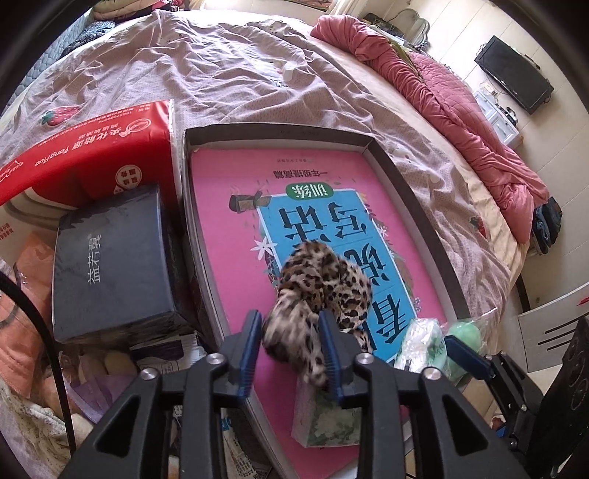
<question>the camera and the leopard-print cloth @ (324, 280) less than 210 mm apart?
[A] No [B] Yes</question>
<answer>B</answer>
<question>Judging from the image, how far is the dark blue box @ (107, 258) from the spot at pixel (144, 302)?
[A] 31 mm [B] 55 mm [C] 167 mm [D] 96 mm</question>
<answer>A</answer>
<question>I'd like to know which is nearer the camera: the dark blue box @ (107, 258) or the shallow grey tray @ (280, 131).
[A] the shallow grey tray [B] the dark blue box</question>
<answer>B</answer>
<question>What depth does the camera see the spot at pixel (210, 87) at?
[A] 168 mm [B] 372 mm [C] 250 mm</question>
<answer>C</answer>
